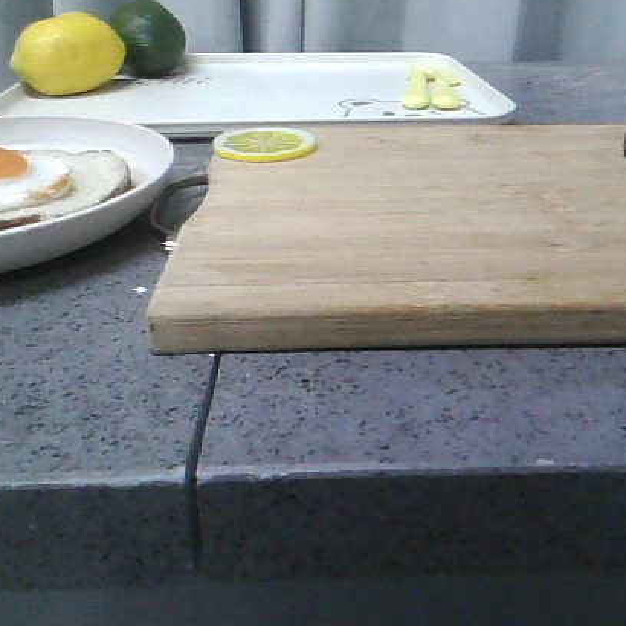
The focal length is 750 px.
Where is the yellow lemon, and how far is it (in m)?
(58, 54), 0.583 m
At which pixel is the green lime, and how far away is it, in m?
(153, 38), 0.650 m
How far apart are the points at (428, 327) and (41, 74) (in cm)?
45.4
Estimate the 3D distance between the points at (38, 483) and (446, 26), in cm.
71.7
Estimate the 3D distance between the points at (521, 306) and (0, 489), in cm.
16.8
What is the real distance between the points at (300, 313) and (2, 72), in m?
0.687
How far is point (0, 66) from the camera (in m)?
0.797
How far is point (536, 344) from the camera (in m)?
0.261
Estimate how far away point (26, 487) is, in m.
0.202
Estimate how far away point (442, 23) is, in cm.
82.2
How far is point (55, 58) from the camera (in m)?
0.582
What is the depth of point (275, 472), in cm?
20.6
